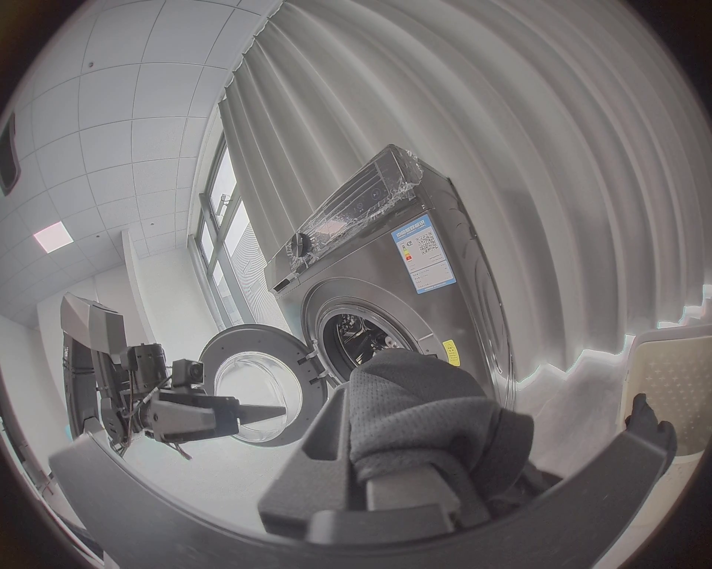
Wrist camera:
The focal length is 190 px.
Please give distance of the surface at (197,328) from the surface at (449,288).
414.8 cm

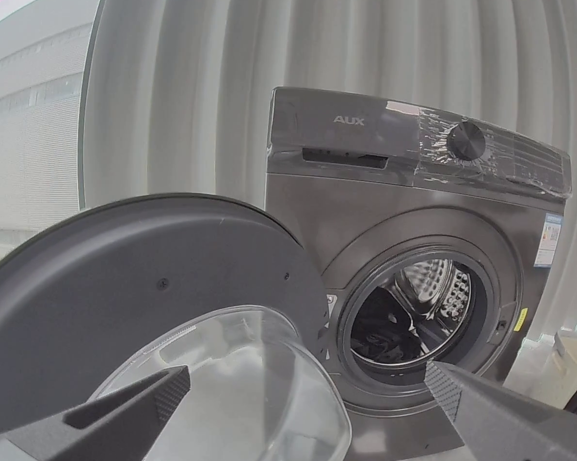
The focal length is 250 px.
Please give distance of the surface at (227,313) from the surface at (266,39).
78.1 cm

